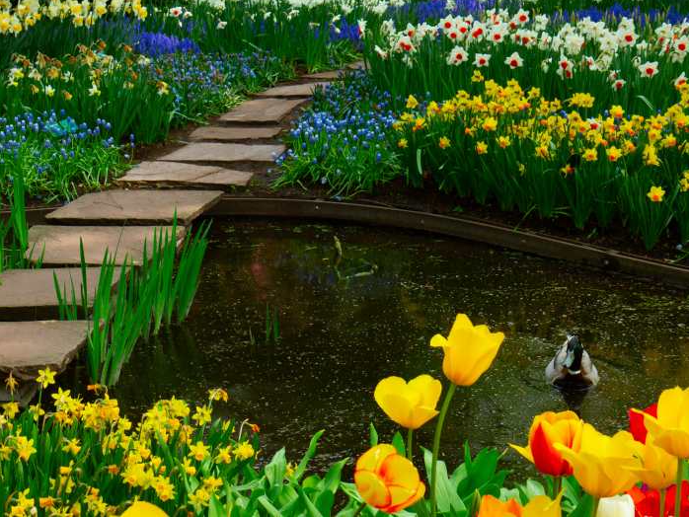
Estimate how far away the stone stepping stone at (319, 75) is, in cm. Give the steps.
Edges: (300, 78), (341, 74)
True size ≈ 33.6 cm
Apparent size = √((341 − 300)² + (78 − 74)²) = 41 px
Focal length ≈ 930 px
Distance = focal length × true size ÷ apparent size = 930 × 33.6 ÷ 41 = 762.1 cm
